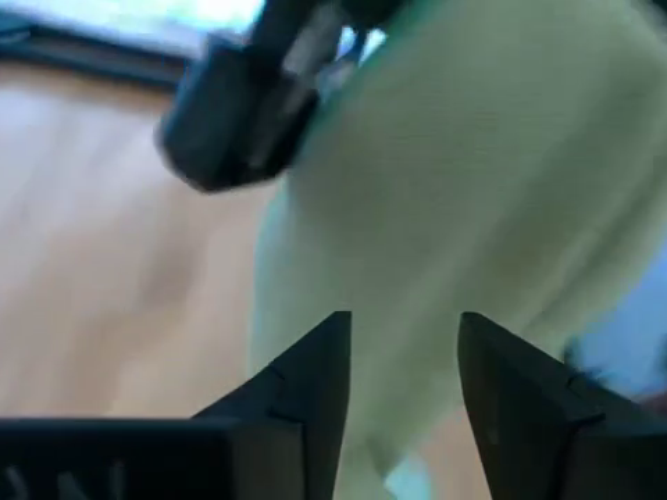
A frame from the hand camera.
From where the camera sits, does the spot at pixel (3, 45) lie nearer than the spot at pixel (335, 418)? no
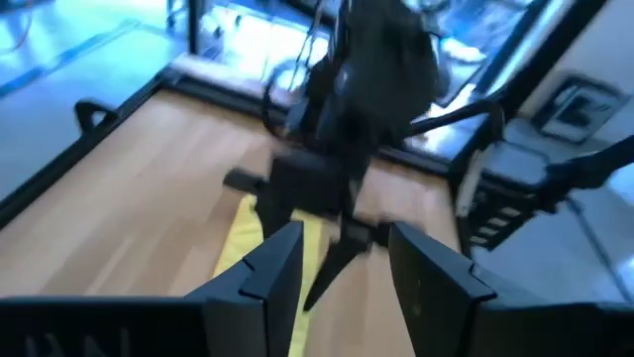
From where the camera sits, does the spot at pixel (504, 96) lie nearer than the spot at pixel (178, 223)? no
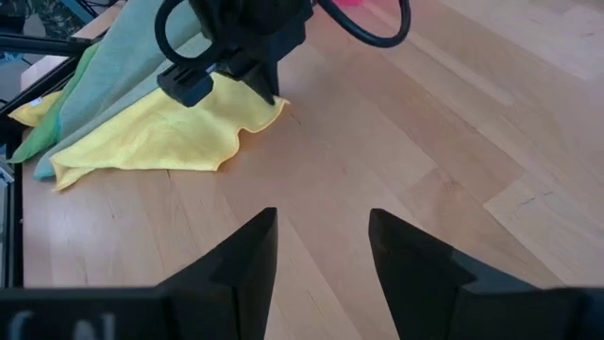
From where the camera sits, does the spot at pixel (222, 226) lie nearer than the spot at pixel (343, 36)? yes
